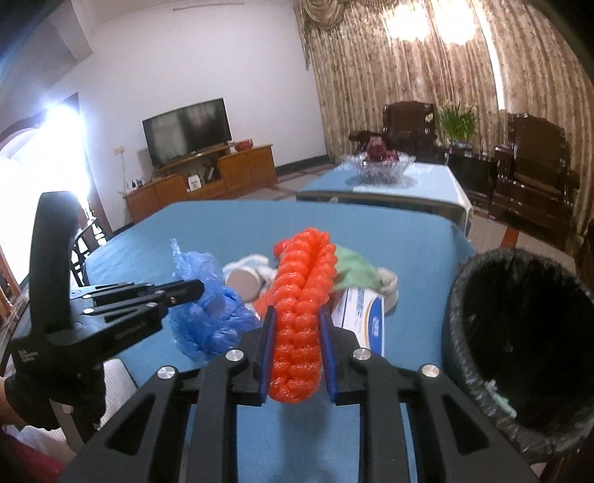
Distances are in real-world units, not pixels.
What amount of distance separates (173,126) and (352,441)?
10.582ft

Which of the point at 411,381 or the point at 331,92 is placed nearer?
the point at 411,381

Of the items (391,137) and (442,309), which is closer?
(442,309)

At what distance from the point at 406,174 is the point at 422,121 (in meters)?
1.99

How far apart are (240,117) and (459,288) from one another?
3.49 metres

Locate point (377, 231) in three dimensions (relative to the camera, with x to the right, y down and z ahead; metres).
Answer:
(0.168, -0.046, 0.460)

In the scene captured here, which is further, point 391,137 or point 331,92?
point 331,92

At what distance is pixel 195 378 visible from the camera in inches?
2.74

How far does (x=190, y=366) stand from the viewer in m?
0.24

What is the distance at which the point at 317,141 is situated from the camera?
3804 millimetres

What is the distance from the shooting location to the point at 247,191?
3.00 meters

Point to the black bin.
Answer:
(520, 334)

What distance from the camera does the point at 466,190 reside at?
166.6 cm

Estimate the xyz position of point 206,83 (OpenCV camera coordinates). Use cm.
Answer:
(-127.4, -239.4, 238.0)

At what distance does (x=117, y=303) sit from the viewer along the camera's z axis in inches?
4.78

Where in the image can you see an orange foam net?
(301, 297)

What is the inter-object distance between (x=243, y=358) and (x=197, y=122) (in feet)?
10.51

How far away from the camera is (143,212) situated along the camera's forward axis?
91.21 inches

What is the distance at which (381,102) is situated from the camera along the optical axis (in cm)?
252.9
